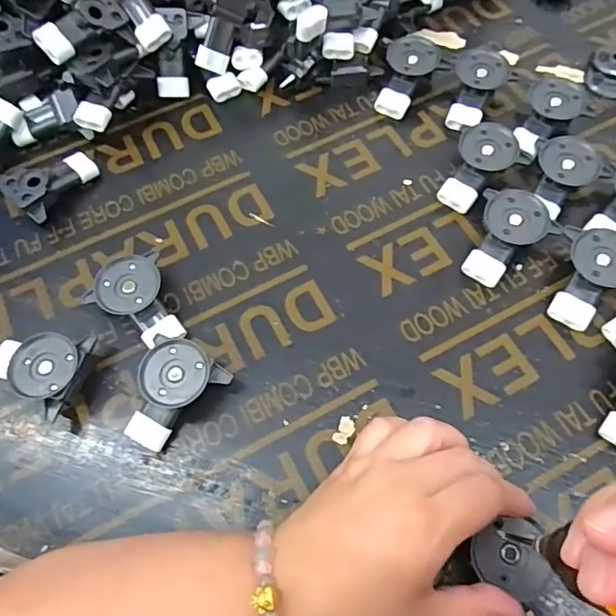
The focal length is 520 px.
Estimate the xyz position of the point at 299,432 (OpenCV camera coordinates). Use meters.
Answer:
(-0.005, 0.079, 0.330)

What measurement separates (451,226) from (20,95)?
0.367 metres

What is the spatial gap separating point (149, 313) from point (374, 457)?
177mm

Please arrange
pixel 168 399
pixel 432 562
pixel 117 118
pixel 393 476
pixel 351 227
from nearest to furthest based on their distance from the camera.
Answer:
pixel 432 562
pixel 393 476
pixel 168 399
pixel 351 227
pixel 117 118

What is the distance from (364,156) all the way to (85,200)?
0.734ft

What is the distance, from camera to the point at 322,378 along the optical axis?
34.4 cm

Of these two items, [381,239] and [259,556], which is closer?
[259,556]

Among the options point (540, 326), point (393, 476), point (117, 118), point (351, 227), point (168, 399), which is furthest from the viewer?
point (117, 118)

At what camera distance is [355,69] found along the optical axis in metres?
0.449

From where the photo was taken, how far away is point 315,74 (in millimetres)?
444

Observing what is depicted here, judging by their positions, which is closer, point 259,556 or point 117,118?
point 259,556

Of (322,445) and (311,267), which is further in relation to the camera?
(311,267)

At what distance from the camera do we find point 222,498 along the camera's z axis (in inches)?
12.36

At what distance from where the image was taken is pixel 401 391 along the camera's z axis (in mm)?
339

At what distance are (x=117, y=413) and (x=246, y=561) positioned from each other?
140 millimetres

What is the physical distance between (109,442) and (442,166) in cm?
31.8

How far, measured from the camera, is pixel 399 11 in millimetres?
456

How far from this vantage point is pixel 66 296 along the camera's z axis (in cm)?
37.6

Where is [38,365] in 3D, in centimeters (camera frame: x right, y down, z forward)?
(-16.8, 3.6, 32.6)

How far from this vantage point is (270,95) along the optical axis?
1.489ft

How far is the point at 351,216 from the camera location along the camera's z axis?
15.67 inches

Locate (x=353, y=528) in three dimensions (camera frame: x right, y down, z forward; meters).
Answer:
(0.021, 0.104, 0.247)

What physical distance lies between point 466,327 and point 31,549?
0.999ft
